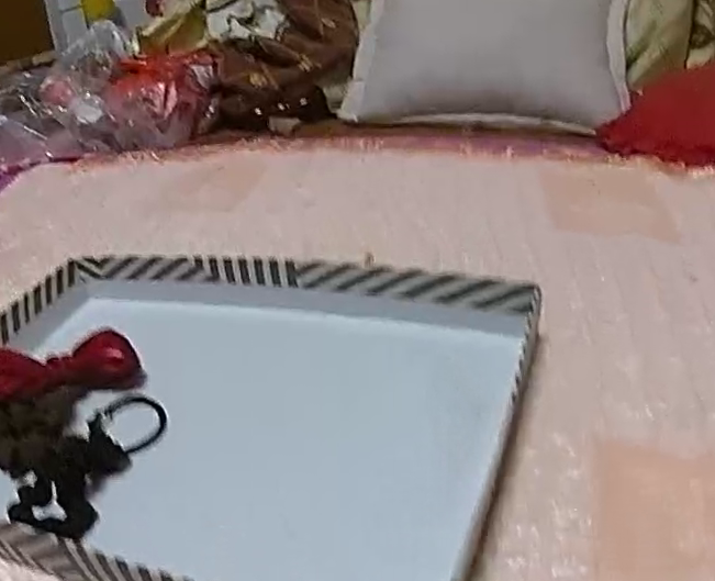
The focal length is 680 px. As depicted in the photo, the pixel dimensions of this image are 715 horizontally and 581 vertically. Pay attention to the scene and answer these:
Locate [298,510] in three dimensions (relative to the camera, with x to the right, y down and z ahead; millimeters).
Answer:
(-25, 93, 276)

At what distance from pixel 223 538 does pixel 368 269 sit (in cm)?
18.1

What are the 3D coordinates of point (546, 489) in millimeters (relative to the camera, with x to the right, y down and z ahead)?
(83, 83, 276)

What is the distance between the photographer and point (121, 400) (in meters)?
0.36

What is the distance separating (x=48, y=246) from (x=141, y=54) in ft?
2.00

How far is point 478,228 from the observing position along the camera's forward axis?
1.704 ft

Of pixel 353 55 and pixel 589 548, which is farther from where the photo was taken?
pixel 353 55

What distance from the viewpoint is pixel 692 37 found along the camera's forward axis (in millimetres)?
922

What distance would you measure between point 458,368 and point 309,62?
0.74 metres

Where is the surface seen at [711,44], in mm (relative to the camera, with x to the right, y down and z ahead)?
(541, -421, 908)

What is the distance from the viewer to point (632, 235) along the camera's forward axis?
48.9 cm

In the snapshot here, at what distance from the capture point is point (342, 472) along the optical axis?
294 mm

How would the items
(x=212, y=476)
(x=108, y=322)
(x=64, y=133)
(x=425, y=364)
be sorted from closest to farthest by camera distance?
1. (x=212, y=476)
2. (x=425, y=364)
3. (x=108, y=322)
4. (x=64, y=133)

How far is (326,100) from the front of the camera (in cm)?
100.3

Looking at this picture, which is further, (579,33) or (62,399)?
(579,33)

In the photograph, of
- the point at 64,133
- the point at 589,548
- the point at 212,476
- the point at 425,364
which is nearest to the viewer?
the point at 589,548

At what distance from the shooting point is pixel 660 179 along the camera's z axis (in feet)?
1.90

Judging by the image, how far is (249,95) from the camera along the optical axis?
0.98m

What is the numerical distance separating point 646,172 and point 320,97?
547 millimetres

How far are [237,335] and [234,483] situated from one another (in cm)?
12.7

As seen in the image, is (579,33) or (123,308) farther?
(579,33)

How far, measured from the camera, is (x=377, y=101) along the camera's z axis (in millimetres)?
965

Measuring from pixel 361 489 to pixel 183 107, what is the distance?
33.53 inches
